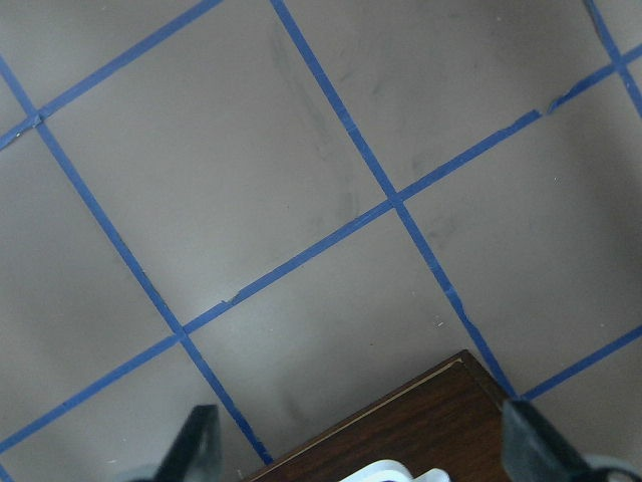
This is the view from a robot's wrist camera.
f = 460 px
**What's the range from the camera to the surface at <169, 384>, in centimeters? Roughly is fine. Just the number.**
46

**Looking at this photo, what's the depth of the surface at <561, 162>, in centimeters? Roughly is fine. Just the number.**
44

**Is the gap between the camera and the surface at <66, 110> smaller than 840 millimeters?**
Yes

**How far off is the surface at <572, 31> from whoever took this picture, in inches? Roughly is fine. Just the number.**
17

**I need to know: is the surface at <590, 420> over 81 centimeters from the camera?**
No

